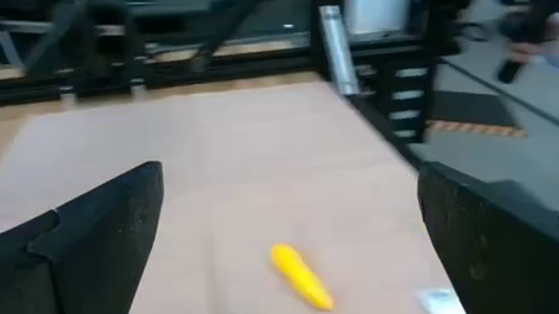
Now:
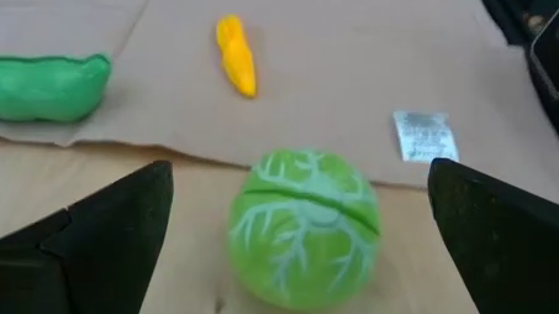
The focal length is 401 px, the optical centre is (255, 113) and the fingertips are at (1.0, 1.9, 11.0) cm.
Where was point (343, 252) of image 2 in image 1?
out of view
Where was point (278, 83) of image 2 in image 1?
[341, 292]
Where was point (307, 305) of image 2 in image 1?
out of view
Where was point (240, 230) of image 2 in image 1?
out of view
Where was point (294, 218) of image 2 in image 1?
out of view
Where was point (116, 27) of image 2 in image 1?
[202, 278]
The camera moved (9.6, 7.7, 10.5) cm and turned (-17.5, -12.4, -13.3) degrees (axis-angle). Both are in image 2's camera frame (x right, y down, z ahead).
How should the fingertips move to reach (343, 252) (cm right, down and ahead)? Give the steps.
Match in image 1: out of view, so can't triangulate
Estimated depth: about 11.1 cm
Right of the camera = (x - centre x) * depth / focal length = (343 - 255) * 11.1 / 401 = 2.4 cm
Down from the camera = (y - centre y) * depth / focal length = (252 - 113) * 11.1 / 401 = 3.8 cm
Offset = (right, down, depth) - fingertips = (2.4, 3.8, 11.1) - (1.0, 1.9, 11.0) = (1.4, 1.9, 0.1) cm
Would closing now pinch that exact spot? no
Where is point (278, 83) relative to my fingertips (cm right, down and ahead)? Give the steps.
Match in image 1: (341, 292)
Lens distortion: small
Without the rotation = (341, 292) rotated by (17.5, 12.4, 13.3) degrees = (395, 190)
Disparity in x = 395 - 278 = 117 px
Pixels from centre = 395 - 255 = 140 px
Depth = (focal length * move right - pixels from centre * move ahead) / disparity = (401 * 9.6 - 140 * 10.5) / 117 = (3849.6 - 1470) / 117 = 2379.6 / 117 = 20.3 cm
Right of the camera = (x - centre x) * depth / focal length = (278 - 255) * 20.3 / 401 = 1.2 cm
Down from the camera = (y - centre y) * depth / focal length = (83 - 113) * 20.3 / 401 = -1.5 cm
Offset = (right, down, depth) - fingertips = (1.2, -1.5, 20.3) - (1.0, 1.9, 11.0) = (0.2, -3.4, 9.3) cm
Would closing now pinch that exact spot? no
